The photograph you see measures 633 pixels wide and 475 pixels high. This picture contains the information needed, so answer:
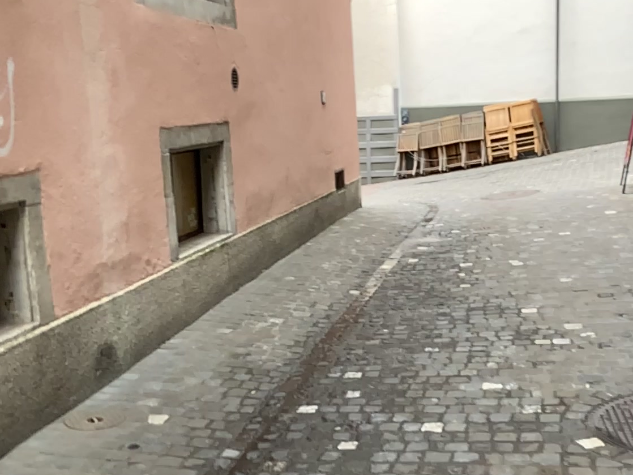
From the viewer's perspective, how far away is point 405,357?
182 inches

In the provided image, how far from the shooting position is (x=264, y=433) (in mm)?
3793

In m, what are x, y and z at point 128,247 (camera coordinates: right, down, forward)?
(-1.00, 0.05, 4.88)

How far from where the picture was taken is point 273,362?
4.73 m

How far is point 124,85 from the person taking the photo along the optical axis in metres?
4.90

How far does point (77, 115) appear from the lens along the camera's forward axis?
4274mm

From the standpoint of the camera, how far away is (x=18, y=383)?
3.77 metres

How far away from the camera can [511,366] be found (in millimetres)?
4343

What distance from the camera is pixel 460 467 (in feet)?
10.8

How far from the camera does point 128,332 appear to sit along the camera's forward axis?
4.82 metres

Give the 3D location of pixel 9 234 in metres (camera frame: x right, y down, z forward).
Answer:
(-1.31, -0.01, 3.92)
